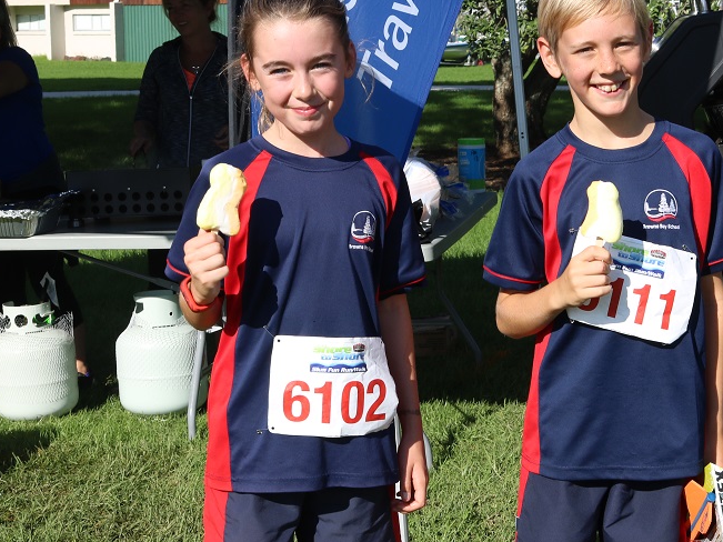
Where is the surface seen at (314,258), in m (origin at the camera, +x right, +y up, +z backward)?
(-0.09, 0.02, -2.16)

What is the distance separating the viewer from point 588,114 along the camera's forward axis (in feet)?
7.54

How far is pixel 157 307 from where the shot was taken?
17.1 ft

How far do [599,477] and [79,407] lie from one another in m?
3.62

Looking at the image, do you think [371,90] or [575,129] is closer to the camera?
[575,129]

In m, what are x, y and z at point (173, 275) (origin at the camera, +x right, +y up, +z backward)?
(-0.37, -0.01, -2.24)

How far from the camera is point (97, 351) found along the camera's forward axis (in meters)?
6.37

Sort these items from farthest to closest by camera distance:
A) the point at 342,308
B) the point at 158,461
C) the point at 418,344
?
the point at 418,344
the point at 158,461
the point at 342,308

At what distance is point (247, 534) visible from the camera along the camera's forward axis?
2199mm

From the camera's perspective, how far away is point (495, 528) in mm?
3850

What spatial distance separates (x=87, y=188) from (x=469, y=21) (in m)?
6.42

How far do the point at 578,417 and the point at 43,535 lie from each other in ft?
7.57

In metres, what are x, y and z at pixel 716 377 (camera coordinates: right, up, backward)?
(0.74, -0.22, -2.31)

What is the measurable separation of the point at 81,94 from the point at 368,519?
22.9 meters

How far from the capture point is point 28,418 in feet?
16.9

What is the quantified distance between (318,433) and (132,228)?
2.71m

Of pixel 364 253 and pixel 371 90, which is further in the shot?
pixel 371 90

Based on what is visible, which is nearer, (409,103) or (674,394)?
(674,394)

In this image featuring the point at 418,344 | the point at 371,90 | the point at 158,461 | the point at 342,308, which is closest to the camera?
the point at 342,308

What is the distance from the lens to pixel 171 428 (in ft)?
16.4

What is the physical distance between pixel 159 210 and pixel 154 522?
1.44m

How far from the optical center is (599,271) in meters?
2.02

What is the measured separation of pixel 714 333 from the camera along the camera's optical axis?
2.30 metres
